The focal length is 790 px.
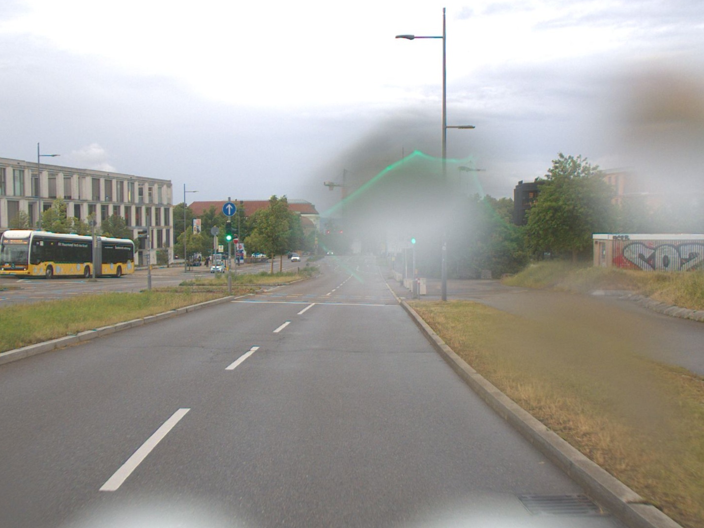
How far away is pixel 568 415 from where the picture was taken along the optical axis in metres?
7.56

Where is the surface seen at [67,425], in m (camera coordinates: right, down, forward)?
(-2.56, 1.39, 7.06)

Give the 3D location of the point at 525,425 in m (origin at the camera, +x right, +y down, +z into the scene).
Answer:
(1.59, 1.42, 7.37)

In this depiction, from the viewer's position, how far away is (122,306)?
68.2 ft

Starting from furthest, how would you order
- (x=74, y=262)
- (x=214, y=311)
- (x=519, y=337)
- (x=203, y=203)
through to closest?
(x=74, y=262), (x=203, y=203), (x=214, y=311), (x=519, y=337)

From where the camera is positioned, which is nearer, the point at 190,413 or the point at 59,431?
the point at 59,431

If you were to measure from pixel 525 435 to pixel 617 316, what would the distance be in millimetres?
13287

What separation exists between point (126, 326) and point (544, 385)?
35.1 ft

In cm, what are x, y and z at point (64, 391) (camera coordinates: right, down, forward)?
(-326, 138, 886)

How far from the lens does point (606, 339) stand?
13.9m

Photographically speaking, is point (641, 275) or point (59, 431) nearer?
point (59, 431)

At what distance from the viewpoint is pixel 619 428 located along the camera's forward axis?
22.6 feet

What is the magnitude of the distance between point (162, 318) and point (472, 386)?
445 inches

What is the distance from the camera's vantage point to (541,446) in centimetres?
665

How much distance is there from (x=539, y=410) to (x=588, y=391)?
1.41 m

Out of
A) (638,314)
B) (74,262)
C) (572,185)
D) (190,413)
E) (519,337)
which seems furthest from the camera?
(74,262)

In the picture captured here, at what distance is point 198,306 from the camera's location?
2426 centimetres

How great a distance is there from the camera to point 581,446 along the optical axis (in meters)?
6.28

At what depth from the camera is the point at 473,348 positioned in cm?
1315

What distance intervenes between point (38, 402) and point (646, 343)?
29.6 feet

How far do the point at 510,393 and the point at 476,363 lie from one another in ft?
9.14

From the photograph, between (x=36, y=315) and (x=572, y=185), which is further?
(x=572, y=185)

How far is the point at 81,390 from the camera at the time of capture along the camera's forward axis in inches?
354
